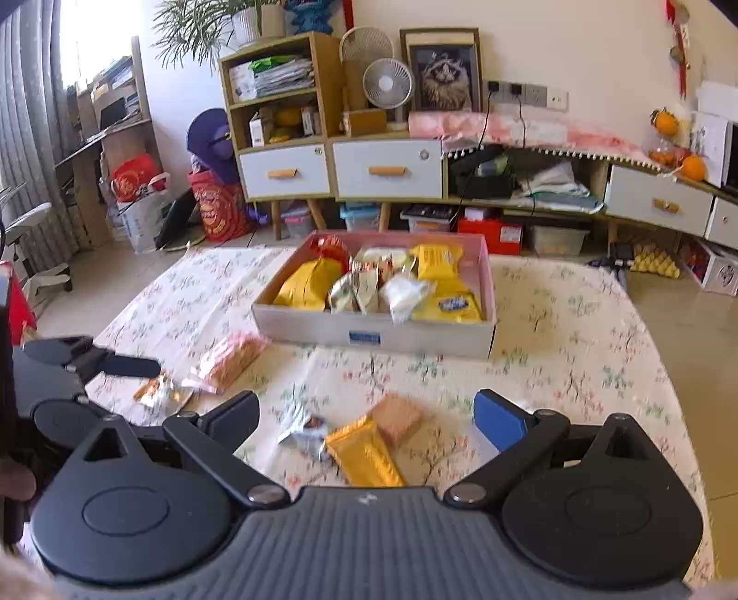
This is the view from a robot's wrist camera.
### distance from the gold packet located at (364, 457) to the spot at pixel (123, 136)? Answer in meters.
2.079 m

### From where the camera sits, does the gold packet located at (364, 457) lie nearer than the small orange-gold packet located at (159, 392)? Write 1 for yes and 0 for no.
1

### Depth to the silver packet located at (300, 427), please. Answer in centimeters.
26.3 cm

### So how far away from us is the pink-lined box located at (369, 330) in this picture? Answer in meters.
0.338 m

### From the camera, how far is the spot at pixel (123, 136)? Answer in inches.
53.9 in

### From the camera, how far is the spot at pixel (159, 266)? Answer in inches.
55.7 in

